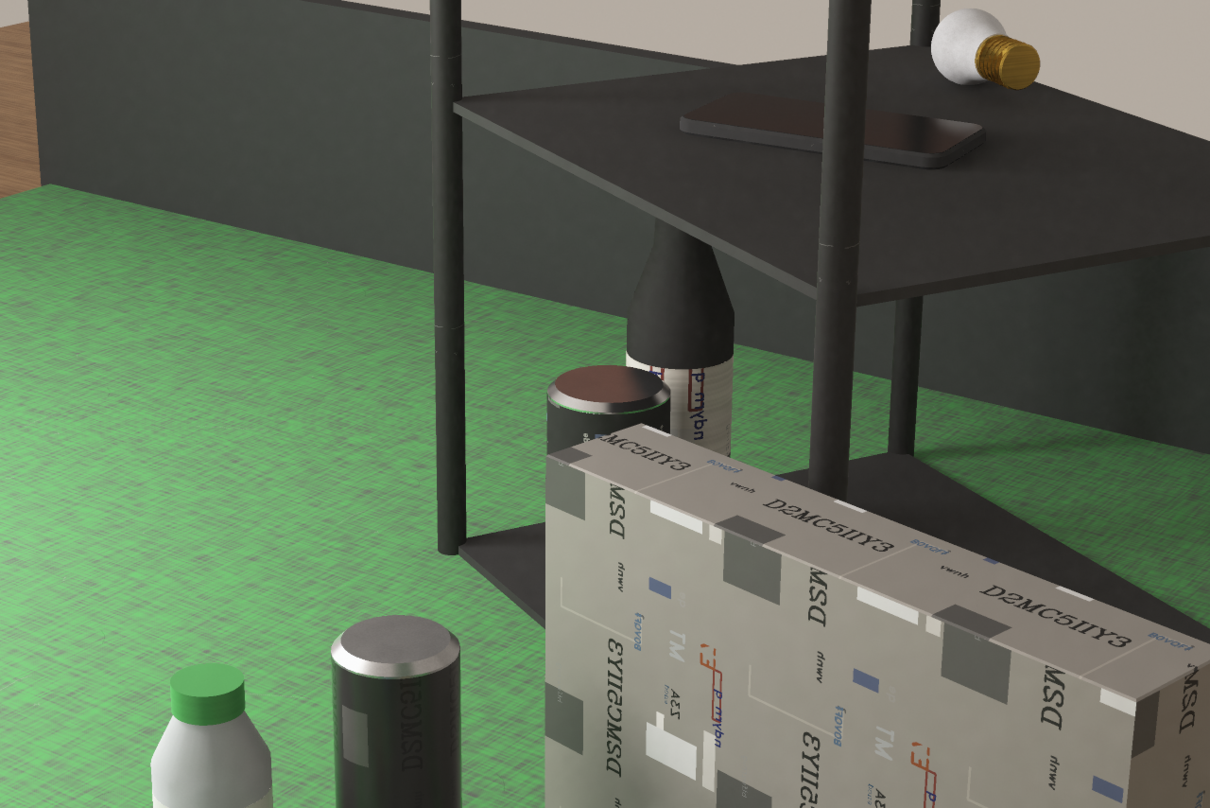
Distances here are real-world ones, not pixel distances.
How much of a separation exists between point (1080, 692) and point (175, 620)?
2.034 feet

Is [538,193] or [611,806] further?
[538,193]

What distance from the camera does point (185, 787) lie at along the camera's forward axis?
100.6cm

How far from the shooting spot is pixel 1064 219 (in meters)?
1.13

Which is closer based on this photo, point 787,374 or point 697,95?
point 697,95

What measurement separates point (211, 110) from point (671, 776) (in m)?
1.10

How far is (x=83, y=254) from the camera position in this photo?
76.79 inches

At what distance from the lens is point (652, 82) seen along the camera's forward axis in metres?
1.38

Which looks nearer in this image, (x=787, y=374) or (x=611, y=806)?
(x=611, y=806)

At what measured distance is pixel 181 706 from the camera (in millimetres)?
1006

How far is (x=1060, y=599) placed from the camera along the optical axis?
36.29 inches

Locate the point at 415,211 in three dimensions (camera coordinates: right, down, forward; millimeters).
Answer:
(-146, -148, 1909)

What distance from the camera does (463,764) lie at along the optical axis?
119.6cm

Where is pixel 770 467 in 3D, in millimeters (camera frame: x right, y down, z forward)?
(104, 40, 1552)

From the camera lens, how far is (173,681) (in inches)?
39.89

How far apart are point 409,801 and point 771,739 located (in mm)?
152

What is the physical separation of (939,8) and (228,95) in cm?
72.2
